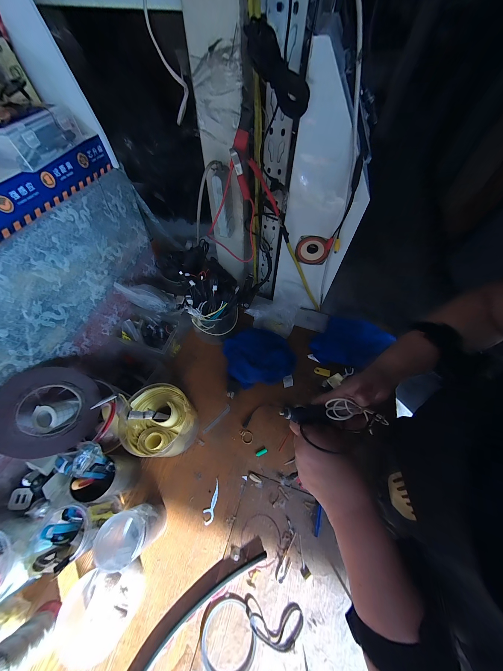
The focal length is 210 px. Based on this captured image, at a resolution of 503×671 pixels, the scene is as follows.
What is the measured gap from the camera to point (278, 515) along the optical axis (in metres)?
0.411

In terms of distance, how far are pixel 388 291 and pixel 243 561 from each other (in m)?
1.744

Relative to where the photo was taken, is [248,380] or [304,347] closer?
[248,380]

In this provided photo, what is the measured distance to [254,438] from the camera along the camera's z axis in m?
0.481

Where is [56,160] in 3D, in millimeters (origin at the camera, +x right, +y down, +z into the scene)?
(-302, -270, 327)

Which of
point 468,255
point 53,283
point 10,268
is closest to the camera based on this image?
point 10,268

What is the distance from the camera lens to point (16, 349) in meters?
0.329

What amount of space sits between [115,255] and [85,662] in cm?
64.2

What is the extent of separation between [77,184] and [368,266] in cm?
172.9

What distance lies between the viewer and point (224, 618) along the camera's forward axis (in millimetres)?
346

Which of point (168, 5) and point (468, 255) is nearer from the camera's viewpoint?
point (168, 5)

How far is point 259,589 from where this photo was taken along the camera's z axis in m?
0.363

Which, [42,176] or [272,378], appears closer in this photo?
[42,176]

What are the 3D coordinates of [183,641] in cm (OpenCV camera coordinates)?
(-10.7, 47.9, 33.2)

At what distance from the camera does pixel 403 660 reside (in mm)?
168

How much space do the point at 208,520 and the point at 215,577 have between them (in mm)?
76

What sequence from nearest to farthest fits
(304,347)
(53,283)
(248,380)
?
(53,283) < (248,380) < (304,347)

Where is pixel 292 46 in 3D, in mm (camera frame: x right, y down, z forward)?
(57, -401, 294)

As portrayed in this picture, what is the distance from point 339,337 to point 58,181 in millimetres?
635

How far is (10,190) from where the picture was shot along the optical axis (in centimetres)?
29.3

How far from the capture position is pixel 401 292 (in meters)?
1.554

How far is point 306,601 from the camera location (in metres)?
0.357

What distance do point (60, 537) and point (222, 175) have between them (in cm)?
64.0
